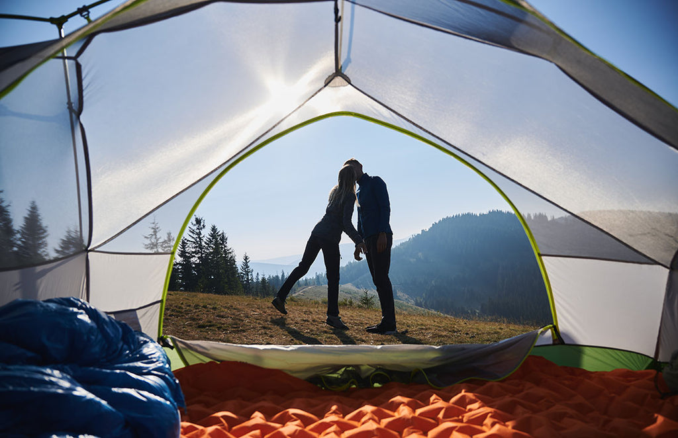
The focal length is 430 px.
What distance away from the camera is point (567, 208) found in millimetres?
2650

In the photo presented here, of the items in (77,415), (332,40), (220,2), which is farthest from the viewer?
(332,40)

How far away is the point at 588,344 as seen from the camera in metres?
2.69

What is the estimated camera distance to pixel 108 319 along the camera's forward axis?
5.66ft

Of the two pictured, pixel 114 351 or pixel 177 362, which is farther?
pixel 177 362

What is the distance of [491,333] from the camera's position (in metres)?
5.63

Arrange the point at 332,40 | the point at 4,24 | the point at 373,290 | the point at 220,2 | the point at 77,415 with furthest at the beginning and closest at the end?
the point at 373,290 → the point at 332,40 → the point at 220,2 → the point at 4,24 → the point at 77,415

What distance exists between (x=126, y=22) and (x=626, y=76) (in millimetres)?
1936

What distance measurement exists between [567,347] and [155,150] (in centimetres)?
277

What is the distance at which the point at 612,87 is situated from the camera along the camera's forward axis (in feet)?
5.65

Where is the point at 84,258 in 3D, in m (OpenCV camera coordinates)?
(-1.45, 0.22, 2.46)

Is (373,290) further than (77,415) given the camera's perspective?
Yes

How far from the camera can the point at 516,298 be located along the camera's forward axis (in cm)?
1684

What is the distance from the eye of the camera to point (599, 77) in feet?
5.58

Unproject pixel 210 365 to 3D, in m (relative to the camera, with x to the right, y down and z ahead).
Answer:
(-0.71, 0.80, 2.37)

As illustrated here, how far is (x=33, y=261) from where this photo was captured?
197 cm

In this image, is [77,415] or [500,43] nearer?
[77,415]

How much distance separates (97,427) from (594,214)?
2.60m

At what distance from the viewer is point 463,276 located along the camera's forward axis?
2167cm

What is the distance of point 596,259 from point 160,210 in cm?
277

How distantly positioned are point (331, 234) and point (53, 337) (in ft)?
8.68

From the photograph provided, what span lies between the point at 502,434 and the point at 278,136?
2.29 m

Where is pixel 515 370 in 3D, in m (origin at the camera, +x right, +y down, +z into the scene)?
(0.98, 0.84, 2.39)
